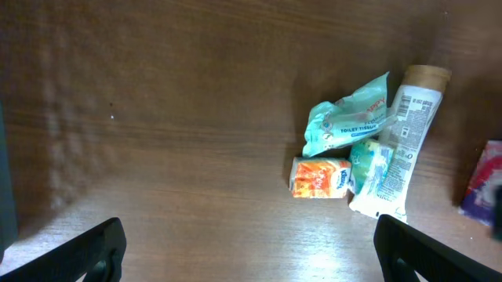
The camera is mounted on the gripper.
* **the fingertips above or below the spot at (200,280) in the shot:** above
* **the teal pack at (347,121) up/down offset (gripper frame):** down 4.1 centimeters
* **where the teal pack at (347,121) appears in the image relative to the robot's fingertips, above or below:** above
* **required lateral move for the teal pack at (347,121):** right
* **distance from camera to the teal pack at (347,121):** 30.9 centimeters
